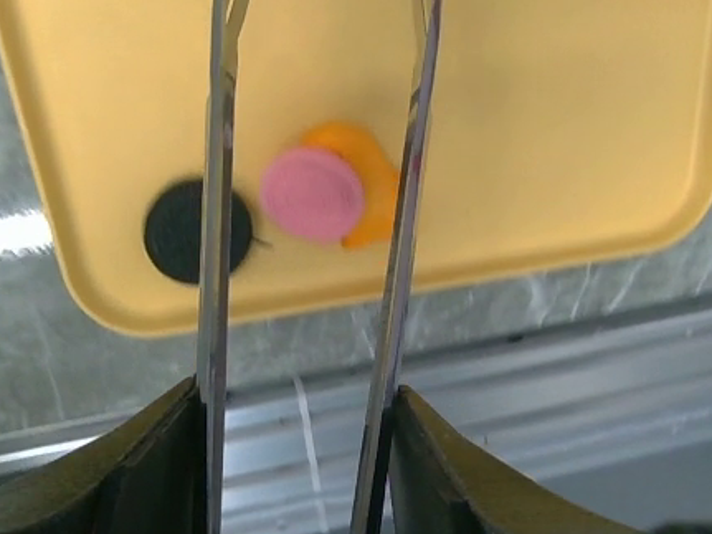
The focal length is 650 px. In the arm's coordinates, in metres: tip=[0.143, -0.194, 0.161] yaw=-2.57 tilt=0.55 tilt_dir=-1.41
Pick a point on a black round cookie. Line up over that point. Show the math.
Black round cookie: pixel (172, 222)
Where the gripper would land: (234, 239)
Gap right in the picture ≈ -0.025 m
Gap up in the picture ≈ 0.009 m
Picture right, in the arm's axes = (cos(yaw), sin(yaw)) = (cos(-2.57), sin(-2.57)) = (-0.841, -0.541)
Picture up, in the arm's axes = (-sin(yaw), cos(yaw)) = (0.541, -0.841)
Move = gap right · picture right + gap up · picture up = -0.025 · (-0.841, -0.541) + 0.009 · (0.541, -0.841) = (0.026, 0.006) m
Target = tip + move = (0.143, -0.194) + (0.026, 0.006) = (0.169, -0.188) m
Distance to move = √(0.026² + 0.006²) = 0.027 m
Lined up already (within 0.02 m)? 0.027 ≥ 0.02, so no
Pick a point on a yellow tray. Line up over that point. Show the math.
Yellow tray: pixel (587, 70)
Where the gripper would land: (234, 239)
Gap right in the picture ≈ 0.160 m
Gap up in the picture ≈ 0.068 m
Picture right, in the arm's axes = (cos(yaw), sin(yaw)) = (cos(-2.57), sin(-2.57)) = (-0.841, -0.541)
Picture up, in the arm's axes = (-sin(yaw), cos(yaw)) = (0.541, -0.841)
Move = gap right · picture right + gap up · picture up = 0.160 · (-0.841, -0.541) + 0.068 · (0.541, -0.841) = (-0.098, -0.144) m
Target = tip + move = (0.143, -0.194) + (-0.098, -0.144) = (0.045, -0.338) m
Distance to move = √((-0.098)² + (-0.144)²) = 0.174 m
Lined up already (within 0.02 m)? 0.174 ≥ 0.02, so no
